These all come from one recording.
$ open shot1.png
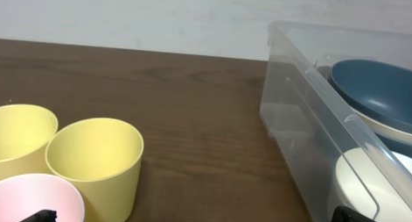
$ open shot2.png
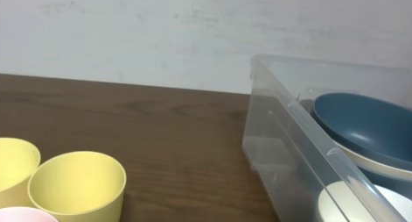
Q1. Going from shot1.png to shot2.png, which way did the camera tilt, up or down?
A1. up

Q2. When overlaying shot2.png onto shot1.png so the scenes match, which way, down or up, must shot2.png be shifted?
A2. up

